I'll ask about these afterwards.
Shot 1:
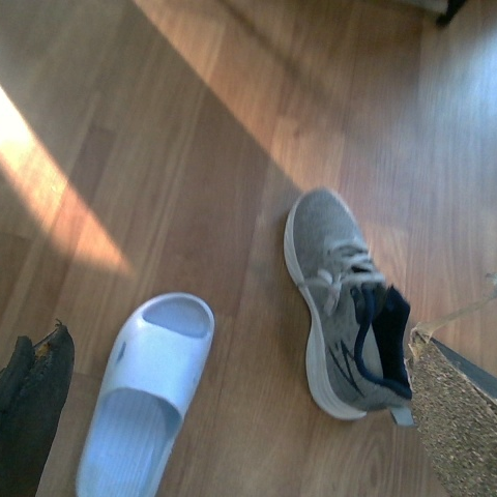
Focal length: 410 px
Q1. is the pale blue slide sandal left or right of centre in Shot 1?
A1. left

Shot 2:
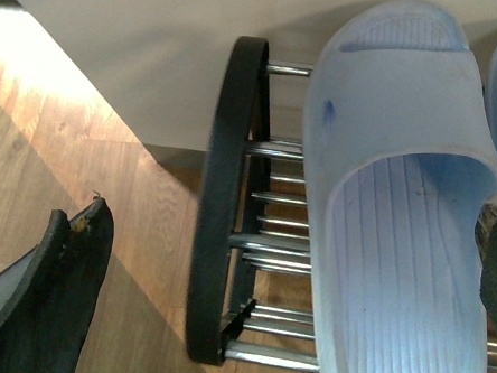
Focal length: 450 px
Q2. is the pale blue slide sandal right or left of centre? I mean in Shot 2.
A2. right

